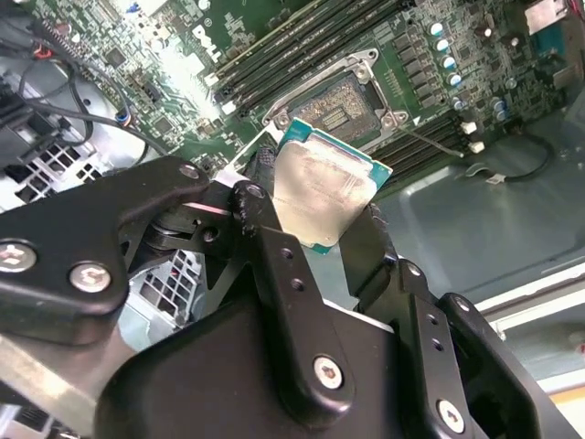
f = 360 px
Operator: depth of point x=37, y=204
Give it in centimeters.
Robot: 6.7 centimeters
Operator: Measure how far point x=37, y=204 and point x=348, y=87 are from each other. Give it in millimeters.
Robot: 249 millimeters
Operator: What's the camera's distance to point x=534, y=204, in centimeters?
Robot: 24.4 centimeters
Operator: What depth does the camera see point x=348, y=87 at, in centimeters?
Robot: 27.7 centimeters
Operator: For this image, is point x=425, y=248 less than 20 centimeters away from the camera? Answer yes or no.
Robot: no
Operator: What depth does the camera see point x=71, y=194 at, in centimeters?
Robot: 7.4 centimeters
